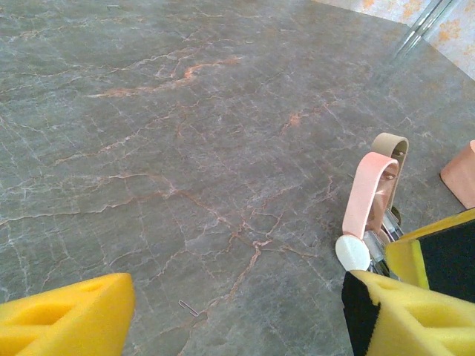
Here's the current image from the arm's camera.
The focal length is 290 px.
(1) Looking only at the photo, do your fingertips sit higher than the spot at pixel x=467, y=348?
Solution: Yes
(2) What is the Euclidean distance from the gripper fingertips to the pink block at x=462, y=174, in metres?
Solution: 0.311 metres
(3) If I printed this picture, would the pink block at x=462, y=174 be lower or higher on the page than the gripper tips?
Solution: Higher
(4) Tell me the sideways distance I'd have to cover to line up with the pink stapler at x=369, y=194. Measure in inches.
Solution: Right 3.2 inches
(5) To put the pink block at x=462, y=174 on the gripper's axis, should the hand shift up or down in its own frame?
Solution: Down
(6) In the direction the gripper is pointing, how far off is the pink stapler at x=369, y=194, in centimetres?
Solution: 8.8 centimetres
